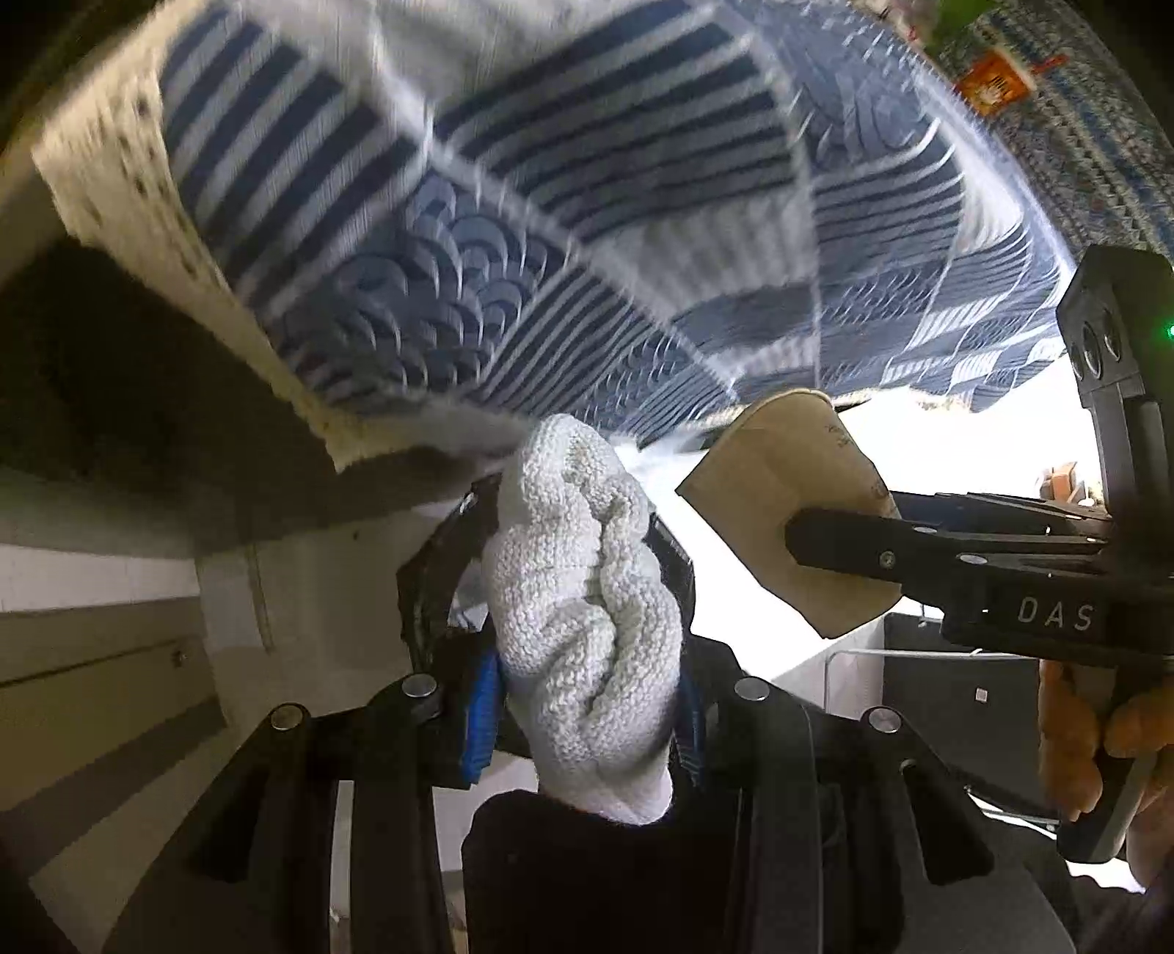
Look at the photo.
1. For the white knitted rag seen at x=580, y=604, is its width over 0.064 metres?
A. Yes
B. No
B
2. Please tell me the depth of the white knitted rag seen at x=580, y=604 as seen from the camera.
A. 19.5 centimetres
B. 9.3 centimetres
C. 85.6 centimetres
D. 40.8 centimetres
B
